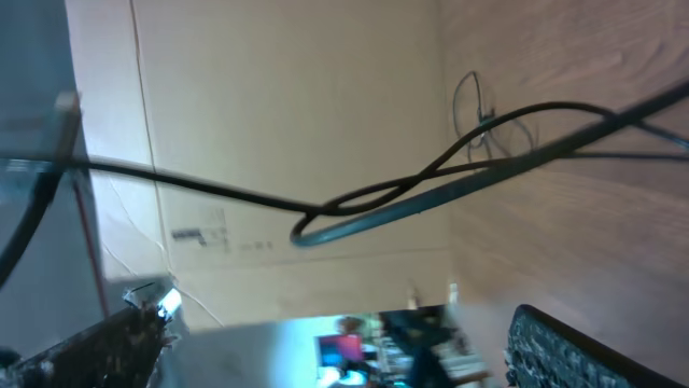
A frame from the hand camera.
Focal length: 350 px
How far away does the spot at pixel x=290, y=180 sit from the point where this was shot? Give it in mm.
818 millimeters
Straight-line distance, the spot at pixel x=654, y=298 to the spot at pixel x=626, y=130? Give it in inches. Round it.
6 inches
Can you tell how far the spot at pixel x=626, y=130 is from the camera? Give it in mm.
314 millimeters
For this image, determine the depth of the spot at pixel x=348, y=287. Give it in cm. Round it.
86 centimeters
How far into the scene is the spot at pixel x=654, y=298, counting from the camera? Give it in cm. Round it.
30 centimeters
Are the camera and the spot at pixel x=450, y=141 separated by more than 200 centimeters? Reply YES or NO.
NO
